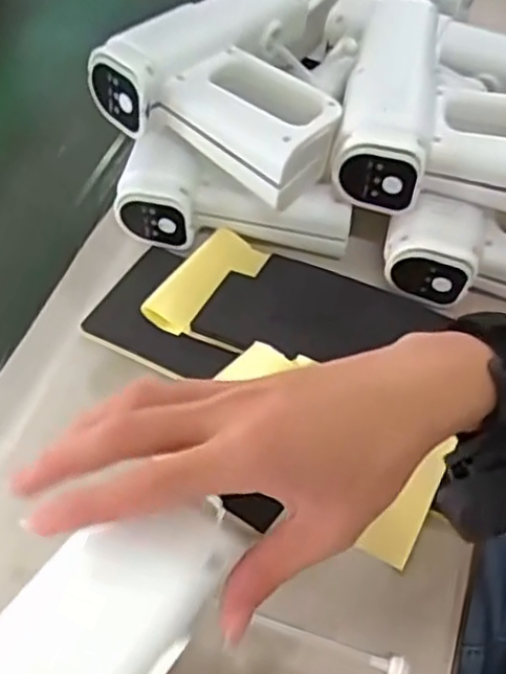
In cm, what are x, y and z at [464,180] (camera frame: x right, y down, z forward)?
(14.8, -10.9, 48.9)

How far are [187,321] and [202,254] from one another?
60 mm

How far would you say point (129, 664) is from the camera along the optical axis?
26.7 centimetres

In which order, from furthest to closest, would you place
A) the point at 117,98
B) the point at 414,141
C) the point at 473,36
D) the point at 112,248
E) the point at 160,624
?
the point at 473,36
the point at 112,248
the point at 117,98
the point at 414,141
the point at 160,624

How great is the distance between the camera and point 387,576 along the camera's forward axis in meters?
0.419

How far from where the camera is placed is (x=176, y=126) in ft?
1.733

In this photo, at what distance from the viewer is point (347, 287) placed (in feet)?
1.706

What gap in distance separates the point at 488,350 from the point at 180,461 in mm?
148

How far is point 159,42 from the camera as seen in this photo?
1.690 feet

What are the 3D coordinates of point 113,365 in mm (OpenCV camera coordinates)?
(-98, 20, 510)

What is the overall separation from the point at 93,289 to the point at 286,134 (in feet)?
0.644

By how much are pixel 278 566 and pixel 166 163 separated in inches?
13.59

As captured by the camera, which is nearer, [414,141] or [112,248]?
[414,141]

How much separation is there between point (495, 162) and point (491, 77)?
0.176 metres

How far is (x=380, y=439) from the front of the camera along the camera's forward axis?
28.5cm

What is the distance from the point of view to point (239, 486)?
0.273m

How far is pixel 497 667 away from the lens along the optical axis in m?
0.508

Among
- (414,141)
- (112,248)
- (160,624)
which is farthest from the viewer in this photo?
(112,248)

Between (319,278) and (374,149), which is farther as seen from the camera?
(319,278)

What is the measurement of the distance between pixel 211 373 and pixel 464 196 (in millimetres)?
220

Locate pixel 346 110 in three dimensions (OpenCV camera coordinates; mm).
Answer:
(66, -160, 499)

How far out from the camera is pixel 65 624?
0.872ft
